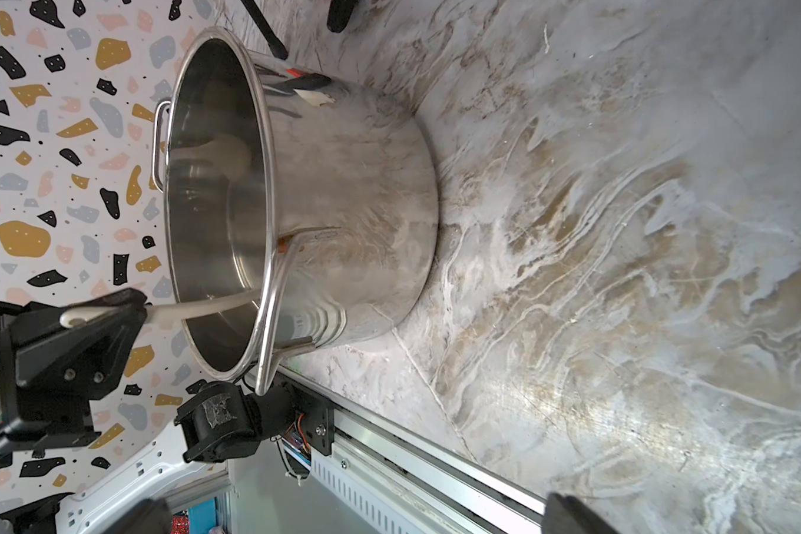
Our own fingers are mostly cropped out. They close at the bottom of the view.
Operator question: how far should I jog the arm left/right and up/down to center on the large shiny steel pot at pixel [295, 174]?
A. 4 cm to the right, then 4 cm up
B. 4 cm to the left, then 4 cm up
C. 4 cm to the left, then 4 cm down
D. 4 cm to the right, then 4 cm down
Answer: B. 4 cm to the left, then 4 cm up
